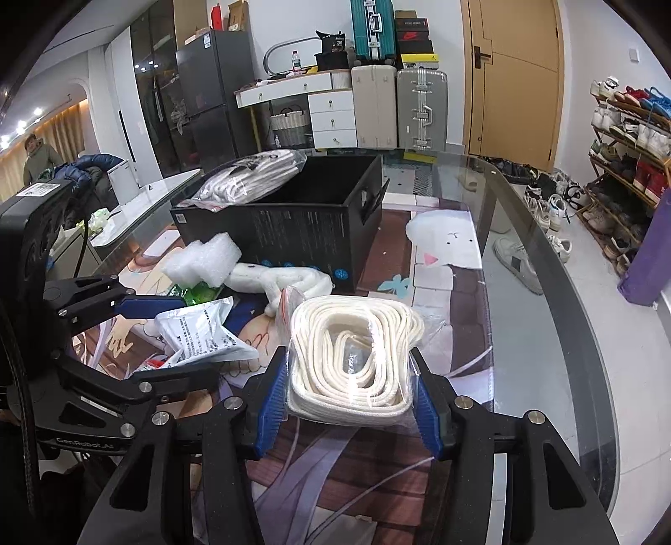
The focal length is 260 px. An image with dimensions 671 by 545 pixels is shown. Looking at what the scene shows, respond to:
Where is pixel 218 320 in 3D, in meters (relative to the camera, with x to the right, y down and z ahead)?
(-0.089, 0.021, 0.161)

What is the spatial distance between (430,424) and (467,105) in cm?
240.3

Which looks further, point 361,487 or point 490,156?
point 490,156

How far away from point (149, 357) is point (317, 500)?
0.571ft

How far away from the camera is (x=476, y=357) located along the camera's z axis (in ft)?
0.49

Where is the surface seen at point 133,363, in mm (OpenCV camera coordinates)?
(-188, 64, 159)

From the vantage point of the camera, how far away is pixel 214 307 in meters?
0.17

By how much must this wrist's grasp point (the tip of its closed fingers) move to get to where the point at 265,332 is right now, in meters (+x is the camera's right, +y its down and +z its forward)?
(-0.061, -0.006, 0.050)

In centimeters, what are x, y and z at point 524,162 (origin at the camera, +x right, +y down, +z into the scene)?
(161.9, -117.7, 174.9)

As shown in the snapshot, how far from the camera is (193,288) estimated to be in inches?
7.83

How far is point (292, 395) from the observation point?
0.10m

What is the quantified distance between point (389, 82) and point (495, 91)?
0.98 meters

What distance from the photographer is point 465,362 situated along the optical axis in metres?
0.15

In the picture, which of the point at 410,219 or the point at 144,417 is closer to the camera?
the point at 144,417

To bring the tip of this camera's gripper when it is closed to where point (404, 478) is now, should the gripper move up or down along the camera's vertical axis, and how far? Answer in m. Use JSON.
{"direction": "down", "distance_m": 0.060}

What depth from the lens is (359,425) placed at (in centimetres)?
10.2

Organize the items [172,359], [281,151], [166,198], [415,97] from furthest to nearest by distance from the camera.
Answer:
1. [415,97]
2. [166,198]
3. [281,151]
4. [172,359]

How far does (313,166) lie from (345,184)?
0.04 meters

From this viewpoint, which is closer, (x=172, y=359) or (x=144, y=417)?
(x=144, y=417)

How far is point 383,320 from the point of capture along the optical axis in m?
0.12

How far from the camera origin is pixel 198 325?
156 mm

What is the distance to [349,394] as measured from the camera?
9.7 cm

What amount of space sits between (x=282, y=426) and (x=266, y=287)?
0.09 metres

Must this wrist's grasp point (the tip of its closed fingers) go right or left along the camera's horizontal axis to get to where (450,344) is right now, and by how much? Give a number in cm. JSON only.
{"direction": "right", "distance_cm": 6.7}

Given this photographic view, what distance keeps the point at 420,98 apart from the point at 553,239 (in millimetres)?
1240

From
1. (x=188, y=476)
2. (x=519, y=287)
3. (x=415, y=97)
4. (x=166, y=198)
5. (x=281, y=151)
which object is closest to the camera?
(x=188, y=476)

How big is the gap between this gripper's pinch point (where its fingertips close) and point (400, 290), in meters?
0.09
